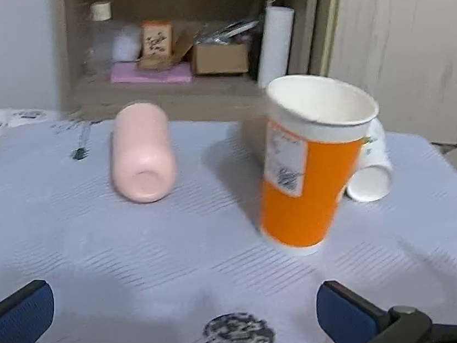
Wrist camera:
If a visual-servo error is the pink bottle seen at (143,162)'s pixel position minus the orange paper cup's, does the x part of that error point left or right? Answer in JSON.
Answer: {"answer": "left"}
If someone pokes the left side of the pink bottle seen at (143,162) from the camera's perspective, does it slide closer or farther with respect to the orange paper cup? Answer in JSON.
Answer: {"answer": "closer"}
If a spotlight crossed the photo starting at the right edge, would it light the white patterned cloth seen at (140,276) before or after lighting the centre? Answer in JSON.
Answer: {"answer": "after"}
